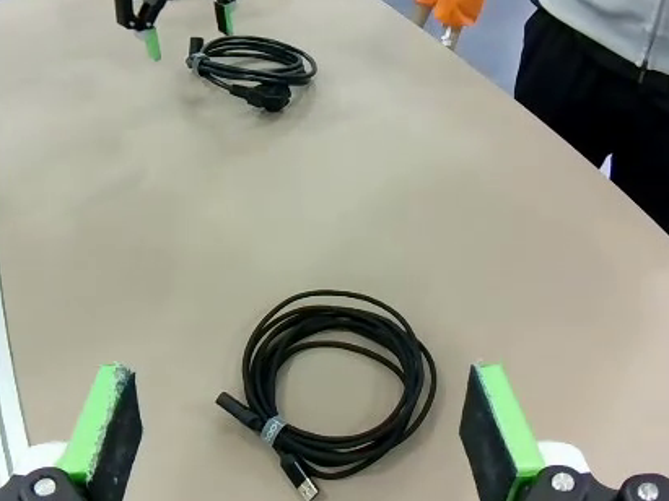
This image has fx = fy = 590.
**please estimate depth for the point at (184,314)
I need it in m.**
Looks like 0.470 m.

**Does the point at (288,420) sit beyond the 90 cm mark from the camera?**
Nope.

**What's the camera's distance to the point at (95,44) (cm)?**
Maybe 76.8 cm.

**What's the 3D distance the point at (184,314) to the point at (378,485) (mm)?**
They're about 208 mm apart.

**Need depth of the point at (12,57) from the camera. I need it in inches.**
Depth: 30.0 in.

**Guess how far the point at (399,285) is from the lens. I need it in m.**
Estimated at 0.492 m.

